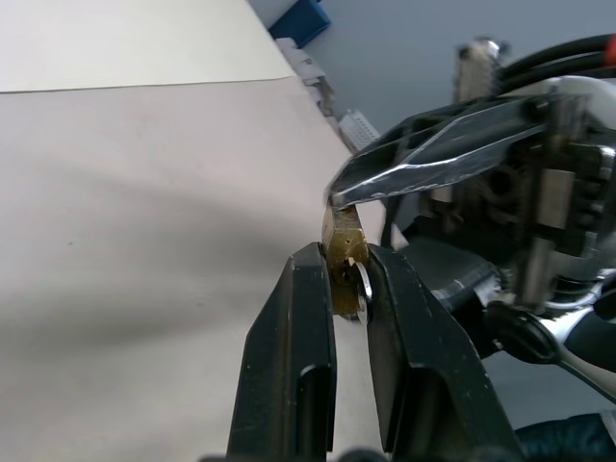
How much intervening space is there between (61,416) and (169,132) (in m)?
0.208

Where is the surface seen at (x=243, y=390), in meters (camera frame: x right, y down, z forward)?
(-0.010, 0.025, 0.061)

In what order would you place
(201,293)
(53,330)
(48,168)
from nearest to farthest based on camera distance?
(53,330), (48,168), (201,293)

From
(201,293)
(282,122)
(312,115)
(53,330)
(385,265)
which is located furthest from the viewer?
(312,115)

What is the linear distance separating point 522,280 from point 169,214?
203 millimetres

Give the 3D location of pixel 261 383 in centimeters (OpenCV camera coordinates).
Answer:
(-0.7, 2.5, 6.2)

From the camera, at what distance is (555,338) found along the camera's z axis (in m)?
0.269

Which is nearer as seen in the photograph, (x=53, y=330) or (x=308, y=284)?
(x=308, y=284)

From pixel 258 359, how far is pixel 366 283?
0.101ft

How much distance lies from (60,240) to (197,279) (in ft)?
0.263

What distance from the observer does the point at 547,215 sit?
0.116 metres

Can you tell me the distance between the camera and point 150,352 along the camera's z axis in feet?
0.616

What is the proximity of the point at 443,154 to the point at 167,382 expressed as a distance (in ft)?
0.550

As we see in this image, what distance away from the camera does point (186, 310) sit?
8.61 inches

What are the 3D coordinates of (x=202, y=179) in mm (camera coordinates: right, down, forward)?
(-81, -41, 295)

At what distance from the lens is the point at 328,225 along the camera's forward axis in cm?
10.1

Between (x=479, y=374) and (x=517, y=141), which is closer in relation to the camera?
(x=479, y=374)

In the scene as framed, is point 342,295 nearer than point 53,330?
Yes

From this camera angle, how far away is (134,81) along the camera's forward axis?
282 millimetres

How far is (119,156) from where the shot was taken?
0.778ft

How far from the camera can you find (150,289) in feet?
0.677

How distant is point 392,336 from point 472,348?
0.045 ft

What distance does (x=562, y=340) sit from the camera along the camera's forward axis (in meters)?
0.271
